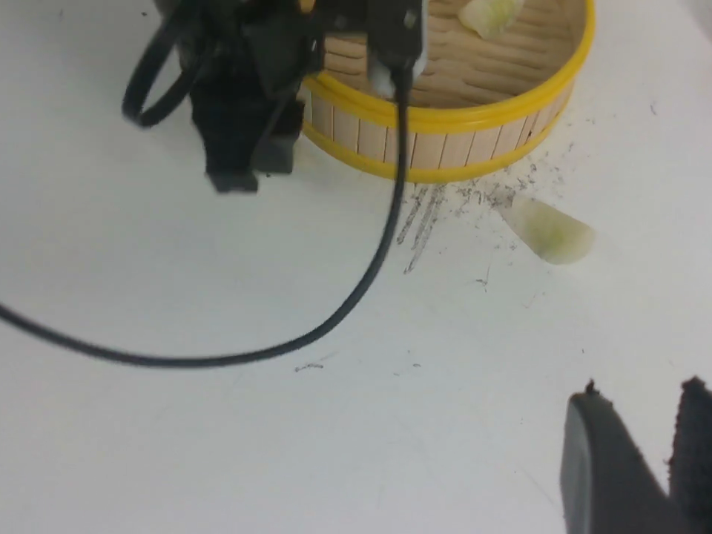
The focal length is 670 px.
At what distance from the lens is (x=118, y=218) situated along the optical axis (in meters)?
0.45

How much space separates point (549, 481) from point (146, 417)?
22.9 cm

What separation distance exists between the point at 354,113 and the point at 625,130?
209mm

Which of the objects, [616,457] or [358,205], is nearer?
[616,457]

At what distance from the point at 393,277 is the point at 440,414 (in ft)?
0.30

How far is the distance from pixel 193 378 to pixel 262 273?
0.256 feet

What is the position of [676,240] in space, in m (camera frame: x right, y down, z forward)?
(0.213, -0.018, 0.444)

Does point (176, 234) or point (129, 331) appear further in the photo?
point (176, 234)

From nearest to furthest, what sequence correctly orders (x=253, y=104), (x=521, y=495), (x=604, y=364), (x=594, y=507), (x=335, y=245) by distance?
(x=594, y=507)
(x=253, y=104)
(x=521, y=495)
(x=604, y=364)
(x=335, y=245)

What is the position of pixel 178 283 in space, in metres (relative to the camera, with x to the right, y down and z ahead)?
(-0.111, 0.011, 0.425)

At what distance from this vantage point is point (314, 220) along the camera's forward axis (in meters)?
0.45

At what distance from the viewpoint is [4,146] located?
474mm

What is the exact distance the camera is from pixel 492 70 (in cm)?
47.1

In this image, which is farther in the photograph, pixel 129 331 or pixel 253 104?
pixel 129 331

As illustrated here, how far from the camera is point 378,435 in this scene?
0.38 meters

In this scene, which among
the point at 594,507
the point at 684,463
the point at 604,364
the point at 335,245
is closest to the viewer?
the point at 594,507

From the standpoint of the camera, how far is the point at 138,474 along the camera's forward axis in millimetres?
371

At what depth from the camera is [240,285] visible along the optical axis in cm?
42.5

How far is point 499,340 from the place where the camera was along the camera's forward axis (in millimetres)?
409

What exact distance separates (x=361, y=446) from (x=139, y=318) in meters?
0.15

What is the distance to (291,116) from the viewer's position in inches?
13.21

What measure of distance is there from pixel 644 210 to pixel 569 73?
4.26 inches

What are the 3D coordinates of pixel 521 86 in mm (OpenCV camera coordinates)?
(113, -124, 460)
